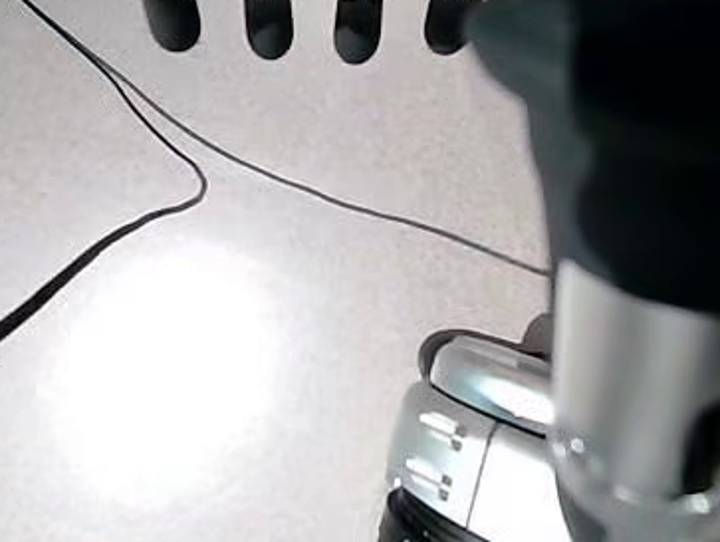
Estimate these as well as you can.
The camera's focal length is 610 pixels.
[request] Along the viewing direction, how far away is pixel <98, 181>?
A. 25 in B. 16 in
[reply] A
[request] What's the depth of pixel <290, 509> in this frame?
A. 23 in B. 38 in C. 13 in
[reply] A
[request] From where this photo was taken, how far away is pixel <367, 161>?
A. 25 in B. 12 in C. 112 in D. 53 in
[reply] A
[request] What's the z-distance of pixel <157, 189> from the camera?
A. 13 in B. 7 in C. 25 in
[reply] C
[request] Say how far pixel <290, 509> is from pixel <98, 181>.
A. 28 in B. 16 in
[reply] B
